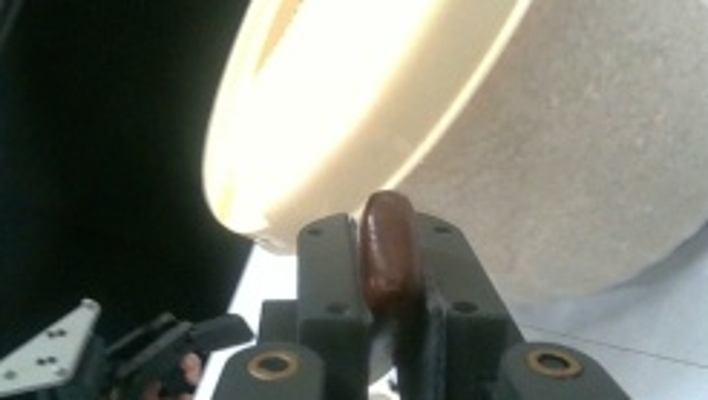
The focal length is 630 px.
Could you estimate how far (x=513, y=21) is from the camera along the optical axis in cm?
14.6

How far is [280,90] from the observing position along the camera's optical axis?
246mm

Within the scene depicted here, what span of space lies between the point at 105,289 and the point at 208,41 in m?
0.524

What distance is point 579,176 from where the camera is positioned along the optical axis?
18.7 centimetres

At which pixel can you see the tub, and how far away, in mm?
(588, 102), 174 mm

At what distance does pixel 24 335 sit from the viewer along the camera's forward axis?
1.069 meters

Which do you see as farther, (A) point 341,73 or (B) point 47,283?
(B) point 47,283

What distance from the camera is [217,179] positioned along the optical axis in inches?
9.43

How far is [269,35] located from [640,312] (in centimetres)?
19.8

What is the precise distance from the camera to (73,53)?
3.709ft

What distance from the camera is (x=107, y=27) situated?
1.161 meters

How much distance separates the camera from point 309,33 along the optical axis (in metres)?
0.261

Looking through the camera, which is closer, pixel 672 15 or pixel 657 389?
pixel 672 15

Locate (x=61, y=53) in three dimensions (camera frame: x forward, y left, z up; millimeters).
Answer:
(1122, 534, 268)

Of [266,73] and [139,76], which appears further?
[139,76]

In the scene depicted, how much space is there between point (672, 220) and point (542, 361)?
0.509 feet

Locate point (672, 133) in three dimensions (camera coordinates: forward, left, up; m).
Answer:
(0.188, -0.092, 0.019)

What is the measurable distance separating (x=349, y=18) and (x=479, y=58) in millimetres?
100
